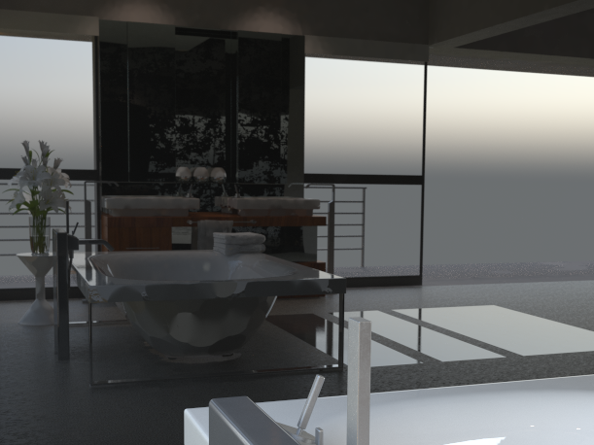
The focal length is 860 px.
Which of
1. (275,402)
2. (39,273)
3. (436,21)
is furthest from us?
(436,21)

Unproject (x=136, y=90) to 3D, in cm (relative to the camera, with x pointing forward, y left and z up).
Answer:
(305, 55, 45)

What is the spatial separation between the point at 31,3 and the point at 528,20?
1917 millimetres

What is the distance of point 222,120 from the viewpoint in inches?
124

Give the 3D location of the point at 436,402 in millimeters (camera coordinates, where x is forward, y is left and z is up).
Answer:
(2033, -335, -432)

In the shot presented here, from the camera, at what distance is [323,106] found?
3.27 m

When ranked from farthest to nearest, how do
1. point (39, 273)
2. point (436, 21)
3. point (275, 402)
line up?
point (436, 21)
point (39, 273)
point (275, 402)

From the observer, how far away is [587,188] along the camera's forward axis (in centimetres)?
367

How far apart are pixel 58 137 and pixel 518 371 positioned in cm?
207

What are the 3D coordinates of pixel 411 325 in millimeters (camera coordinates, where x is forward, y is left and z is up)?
(3436, -462, -417)

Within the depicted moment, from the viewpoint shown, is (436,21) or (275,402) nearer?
(275,402)

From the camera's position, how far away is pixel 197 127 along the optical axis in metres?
3.13

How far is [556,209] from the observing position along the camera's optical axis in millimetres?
3624

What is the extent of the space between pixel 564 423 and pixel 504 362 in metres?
1.56

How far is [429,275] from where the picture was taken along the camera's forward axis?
11.3ft

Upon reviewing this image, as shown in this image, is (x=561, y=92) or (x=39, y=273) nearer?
(x=39, y=273)

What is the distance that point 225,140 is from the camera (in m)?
3.16

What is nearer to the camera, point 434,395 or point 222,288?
point 434,395

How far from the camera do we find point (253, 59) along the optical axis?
318cm

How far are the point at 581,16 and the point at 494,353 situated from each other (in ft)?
4.81

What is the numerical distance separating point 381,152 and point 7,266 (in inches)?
56.1

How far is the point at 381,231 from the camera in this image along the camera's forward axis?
11.1ft

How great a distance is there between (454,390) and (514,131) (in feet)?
5.55
